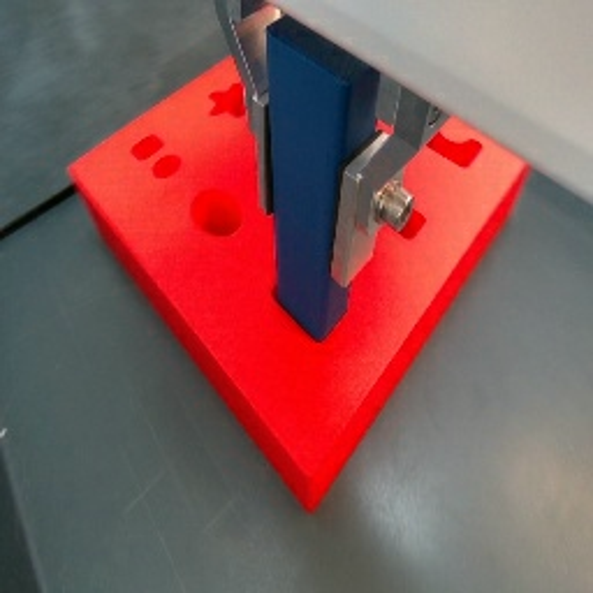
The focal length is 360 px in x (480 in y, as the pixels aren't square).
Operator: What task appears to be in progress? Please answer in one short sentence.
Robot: A blue bar is being inserted into or removed from a hole in a red block.
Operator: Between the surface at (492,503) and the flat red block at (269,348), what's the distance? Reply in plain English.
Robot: That's roughly 129 millimetres.
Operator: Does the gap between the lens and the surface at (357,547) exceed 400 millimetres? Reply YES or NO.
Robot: NO
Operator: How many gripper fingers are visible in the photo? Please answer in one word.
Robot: Two
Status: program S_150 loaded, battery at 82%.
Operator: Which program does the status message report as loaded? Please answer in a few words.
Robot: Program S_150
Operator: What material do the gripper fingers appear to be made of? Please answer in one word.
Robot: Metal
